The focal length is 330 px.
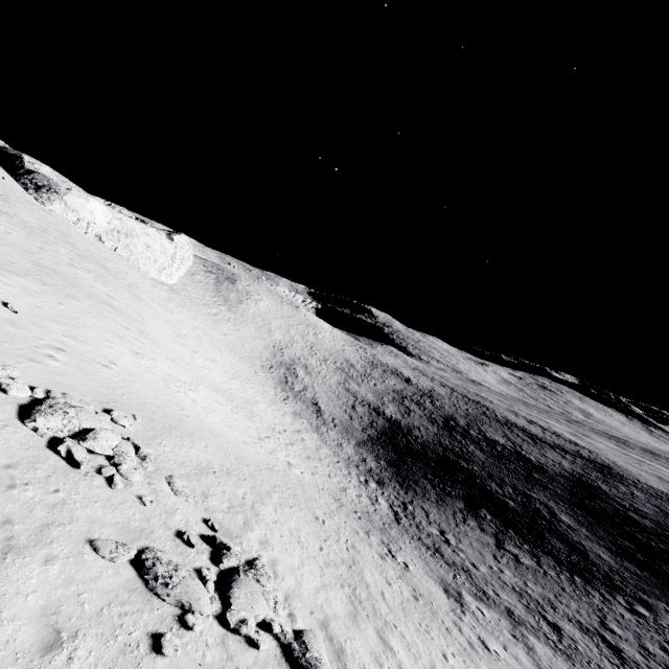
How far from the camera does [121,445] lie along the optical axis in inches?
487

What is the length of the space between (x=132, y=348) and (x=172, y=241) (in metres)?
33.8

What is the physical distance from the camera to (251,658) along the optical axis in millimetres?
7980

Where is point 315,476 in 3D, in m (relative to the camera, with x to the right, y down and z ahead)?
(-1.72, 12.61, 29.78)

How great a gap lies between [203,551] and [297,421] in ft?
108

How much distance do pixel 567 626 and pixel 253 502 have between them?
21.8 metres

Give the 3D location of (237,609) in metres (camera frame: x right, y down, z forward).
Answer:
(-2.56, 7.29, 8.85)

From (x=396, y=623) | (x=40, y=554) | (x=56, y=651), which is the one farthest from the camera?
(x=396, y=623)

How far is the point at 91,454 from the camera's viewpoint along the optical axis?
436 inches

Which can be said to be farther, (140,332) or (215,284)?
(215,284)

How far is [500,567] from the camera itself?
26828 mm

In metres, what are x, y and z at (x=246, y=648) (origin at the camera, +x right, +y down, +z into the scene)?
(-2.15, 7.64, 8.14)

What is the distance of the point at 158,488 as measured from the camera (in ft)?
39.5

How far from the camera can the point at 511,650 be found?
54.0 feet

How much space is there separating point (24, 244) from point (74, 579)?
927 inches

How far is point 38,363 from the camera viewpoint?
13.1 metres

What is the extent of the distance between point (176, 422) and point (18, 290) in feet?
32.7

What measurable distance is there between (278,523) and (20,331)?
46.8 ft

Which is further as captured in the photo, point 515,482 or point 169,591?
point 515,482

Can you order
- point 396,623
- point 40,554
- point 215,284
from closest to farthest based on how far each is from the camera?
point 40,554 < point 396,623 < point 215,284

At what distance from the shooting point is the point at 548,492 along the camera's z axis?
46094 mm

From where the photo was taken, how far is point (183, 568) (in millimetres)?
8992

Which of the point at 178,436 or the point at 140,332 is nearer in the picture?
the point at 178,436
